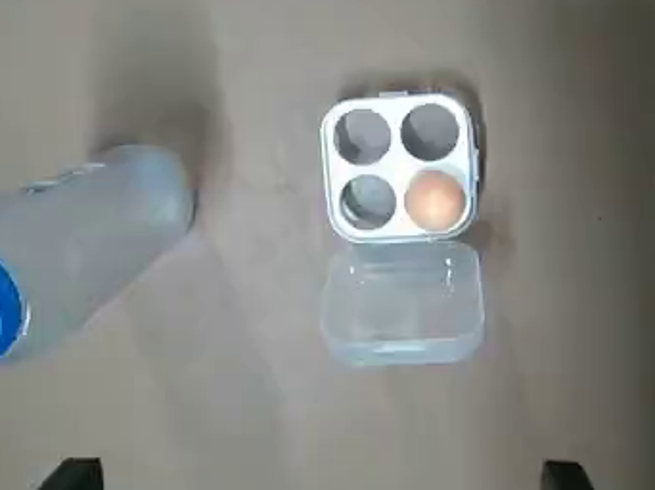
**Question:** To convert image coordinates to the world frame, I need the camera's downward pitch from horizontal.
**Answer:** 73°

